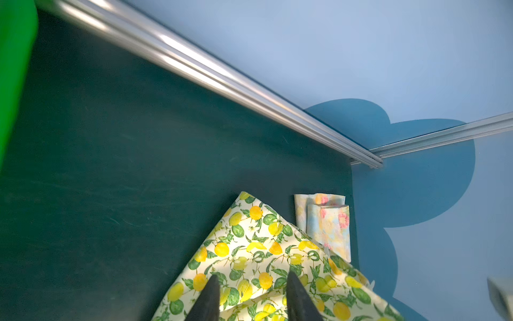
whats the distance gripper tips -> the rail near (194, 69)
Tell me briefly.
Distance from the fingertips to the rail near (194, 69): 261 millimetres.
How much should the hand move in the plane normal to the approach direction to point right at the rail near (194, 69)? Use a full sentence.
It's 88 millimetres left and 85 millimetres up in the gripper's frame.
